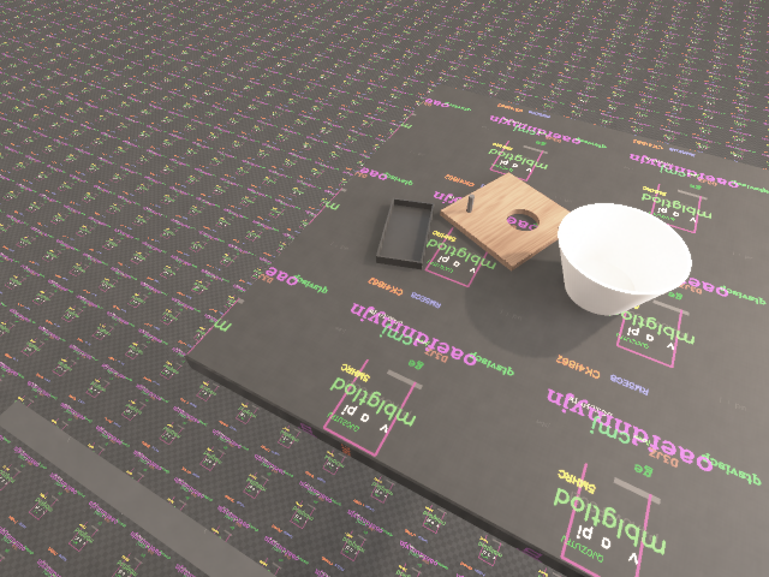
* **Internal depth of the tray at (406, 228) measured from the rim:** 1.0 centimeters
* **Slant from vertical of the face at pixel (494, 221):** 90°
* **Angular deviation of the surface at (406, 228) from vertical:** 90°
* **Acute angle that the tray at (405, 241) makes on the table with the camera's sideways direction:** 79°
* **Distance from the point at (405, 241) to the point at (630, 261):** 28.3 centimeters
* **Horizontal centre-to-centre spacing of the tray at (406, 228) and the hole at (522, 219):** 16.3 centimeters
